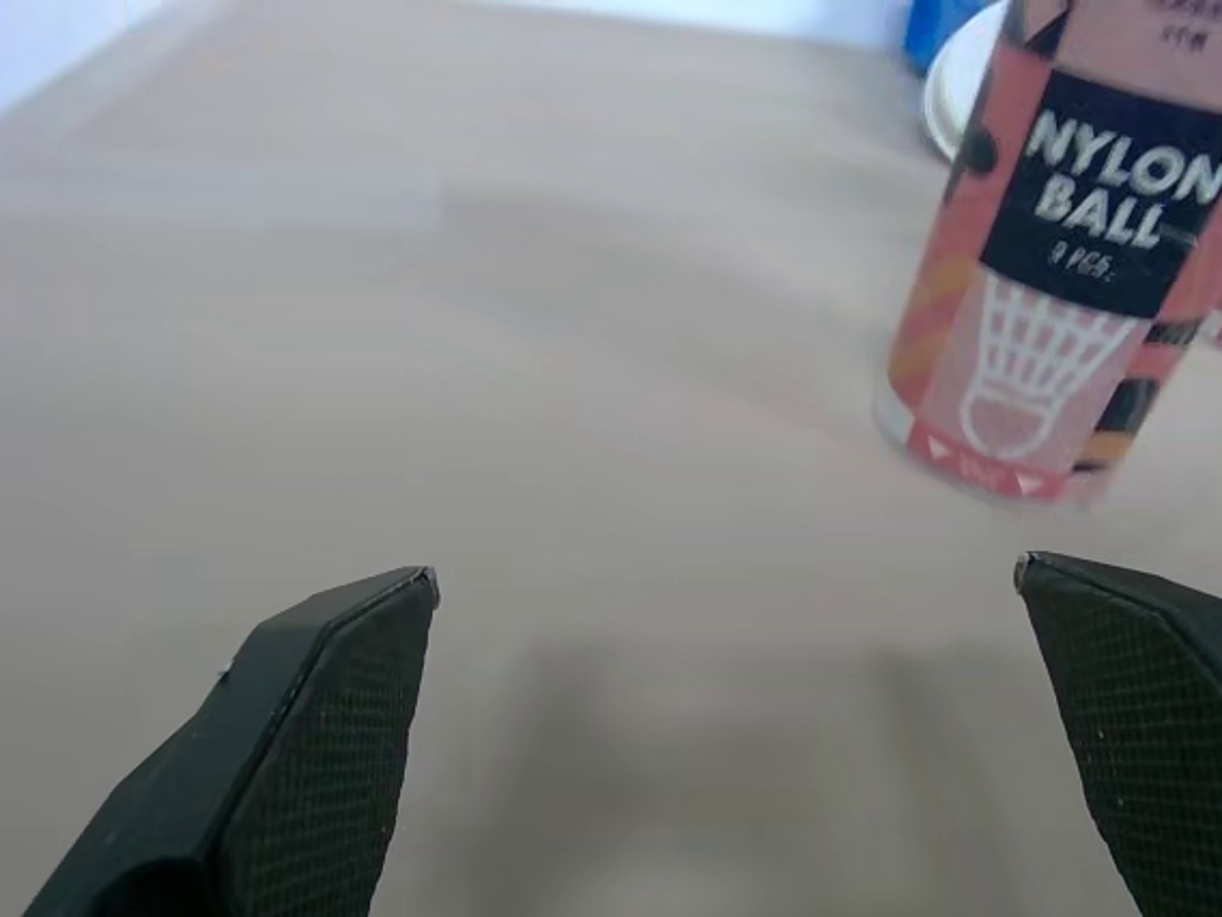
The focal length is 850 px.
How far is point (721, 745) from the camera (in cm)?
13.1
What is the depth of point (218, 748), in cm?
6.3
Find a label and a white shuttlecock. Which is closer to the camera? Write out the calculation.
Label: pixel (1119, 181), depth ≈ 15.7 cm
White shuttlecock: pixel (1044, 345), depth ≈ 17.9 cm
Comparison: 15.7 < 17.9
Closer to the camera: label
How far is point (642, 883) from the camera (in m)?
0.112
